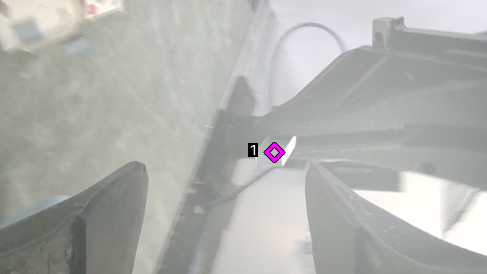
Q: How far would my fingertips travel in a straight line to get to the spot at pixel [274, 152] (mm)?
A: approx 50 millimetres
